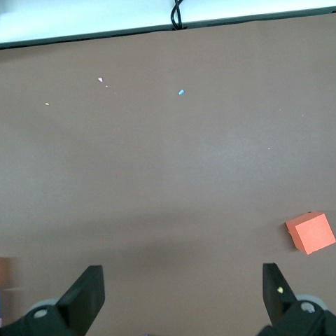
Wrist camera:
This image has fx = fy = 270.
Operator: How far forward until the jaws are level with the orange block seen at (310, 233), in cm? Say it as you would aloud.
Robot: thirty-three centimetres
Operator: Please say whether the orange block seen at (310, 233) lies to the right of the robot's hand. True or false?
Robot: true
